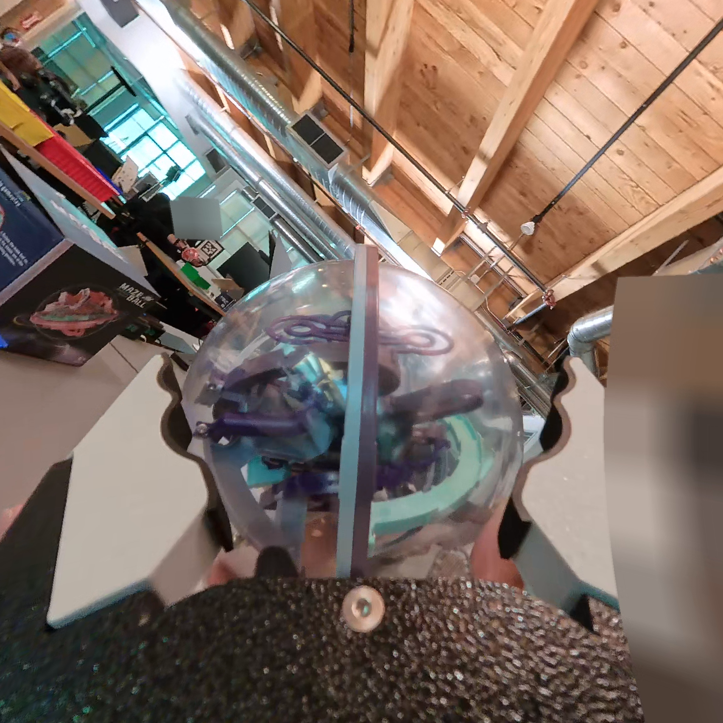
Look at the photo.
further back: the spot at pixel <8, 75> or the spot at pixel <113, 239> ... spot at pixel <113, 239>
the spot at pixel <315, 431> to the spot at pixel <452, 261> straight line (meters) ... 4.68
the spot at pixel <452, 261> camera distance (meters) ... 4.45
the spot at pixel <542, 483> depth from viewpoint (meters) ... 0.07
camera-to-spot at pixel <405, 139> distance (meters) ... 3.87
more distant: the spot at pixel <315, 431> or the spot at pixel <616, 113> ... spot at pixel <616, 113>
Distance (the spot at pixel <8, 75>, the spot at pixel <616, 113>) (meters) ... 3.42
